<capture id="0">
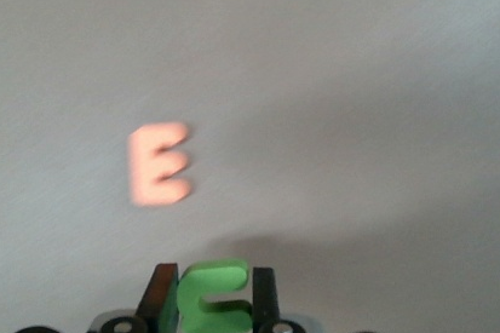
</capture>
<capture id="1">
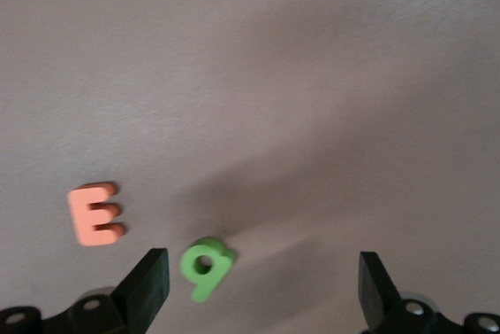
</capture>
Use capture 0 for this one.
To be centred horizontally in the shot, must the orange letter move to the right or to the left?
right
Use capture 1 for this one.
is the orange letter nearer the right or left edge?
left
